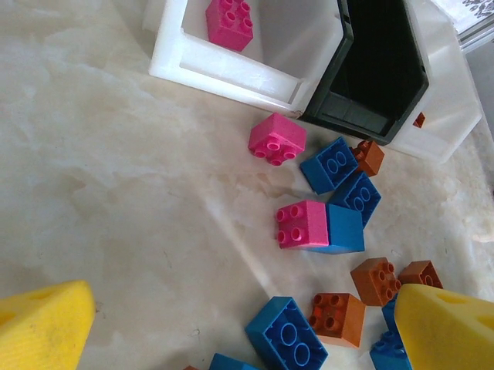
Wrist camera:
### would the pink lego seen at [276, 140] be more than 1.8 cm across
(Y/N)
Y.

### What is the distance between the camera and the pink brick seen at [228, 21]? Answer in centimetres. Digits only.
23.2

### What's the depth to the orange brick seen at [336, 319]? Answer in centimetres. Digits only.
20.9

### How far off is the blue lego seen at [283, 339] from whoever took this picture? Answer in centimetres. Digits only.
19.1

